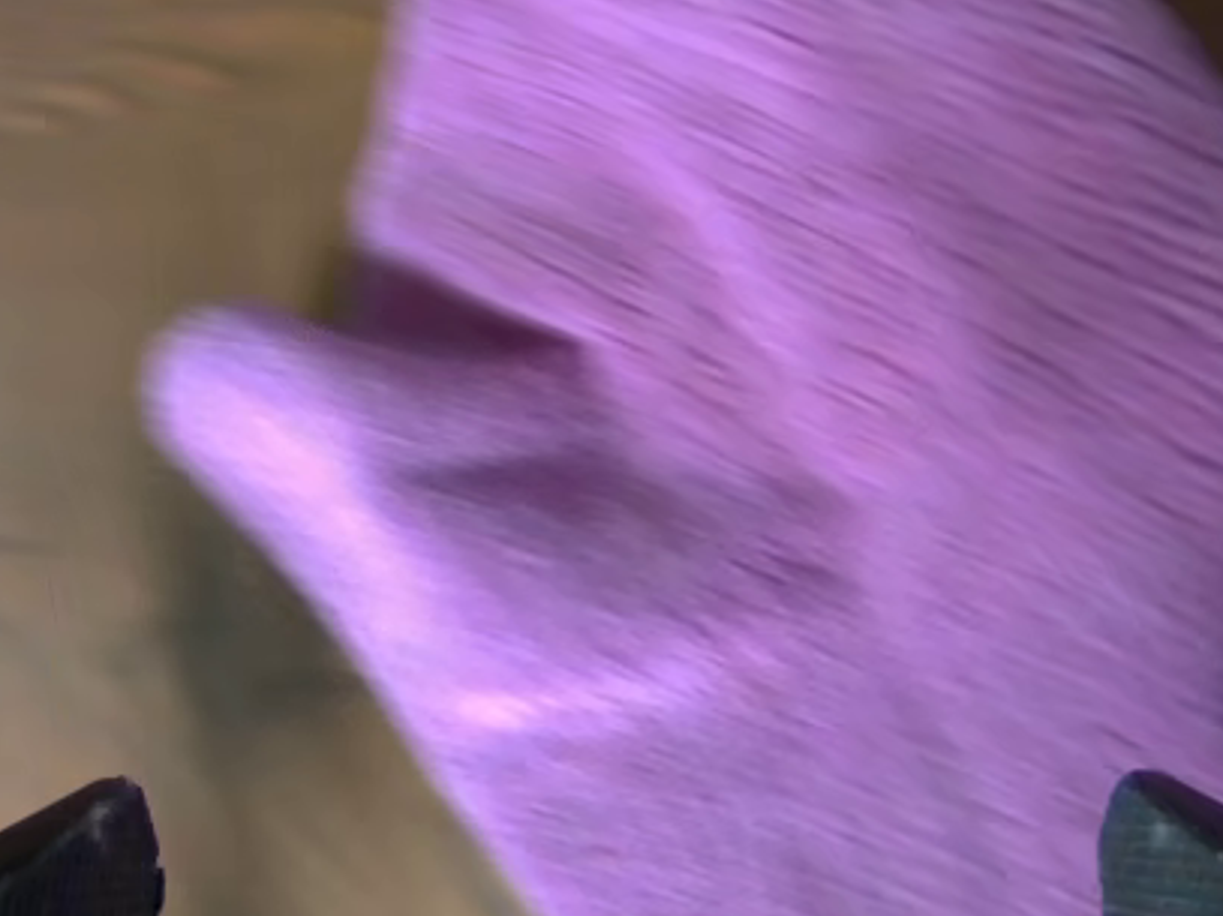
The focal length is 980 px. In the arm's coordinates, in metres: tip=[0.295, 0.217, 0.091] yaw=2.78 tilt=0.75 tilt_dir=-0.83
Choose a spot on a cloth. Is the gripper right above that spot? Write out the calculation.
Cloth: pixel (845, 482)
Where the gripper would land: (974, 646)
Gap right in the picture: about -0.025 m
Gap up in the picture: about 0.027 m
Picture right, in the arm's axes = (cos(yaw), sin(yaw)) = (cos(2.78), sin(2.78)) = (-0.935, 0.354)
Picture up, in the arm's axes = (-sin(yaw), cos(yaw)) = (-0.354, -0.935)
Move = gap right * picture right + gap up * picture up = -0.025 * (-0.935, 0.354) + 0.027 * (-0.354, -0.935) = (0.014, -0.034) m
Target = tip + move = (0.295, 0.217) + (0.014, -0.034) = (0.309, 0.183) m
Distance to move = sqrt(0.014^2 + (-0.034)^2) = 0.037 m
Lined up (within 0.02 m)? 0.037 >= 0.02, so no
